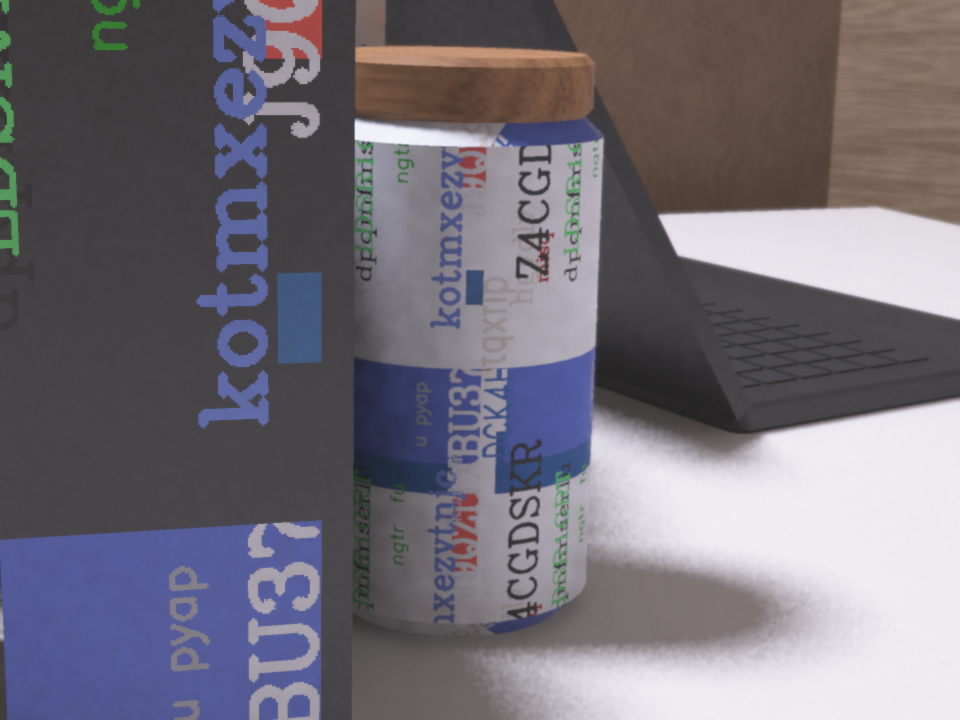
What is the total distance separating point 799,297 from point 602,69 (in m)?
0.464

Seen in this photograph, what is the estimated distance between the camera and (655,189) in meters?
1.271

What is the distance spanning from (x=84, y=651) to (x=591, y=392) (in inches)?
6.75

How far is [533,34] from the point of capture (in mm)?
524

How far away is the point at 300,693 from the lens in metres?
0.298

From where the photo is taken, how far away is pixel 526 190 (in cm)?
38.5

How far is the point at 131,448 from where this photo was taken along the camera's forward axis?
0.917ft

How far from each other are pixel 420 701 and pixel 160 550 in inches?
4.30

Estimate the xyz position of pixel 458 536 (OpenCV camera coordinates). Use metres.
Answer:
(-0.005, 0.043, 0.400)

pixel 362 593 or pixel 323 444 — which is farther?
pixel 362 593

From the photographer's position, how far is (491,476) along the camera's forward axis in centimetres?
39.8

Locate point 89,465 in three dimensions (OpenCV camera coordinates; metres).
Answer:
(-0.066, 0.018, 0.278)

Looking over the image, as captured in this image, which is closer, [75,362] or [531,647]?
[75,362]

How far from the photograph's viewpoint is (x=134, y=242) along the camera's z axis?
0.892 ft

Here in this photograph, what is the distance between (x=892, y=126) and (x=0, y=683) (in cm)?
302.7

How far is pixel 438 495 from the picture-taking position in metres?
0.398

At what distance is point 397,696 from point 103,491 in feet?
0.396

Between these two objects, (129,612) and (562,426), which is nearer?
(129,612)

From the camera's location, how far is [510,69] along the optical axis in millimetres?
379

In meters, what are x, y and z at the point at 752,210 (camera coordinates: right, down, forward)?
(0.218, -0.120, 1.308)

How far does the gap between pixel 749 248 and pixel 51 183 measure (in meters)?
0.812
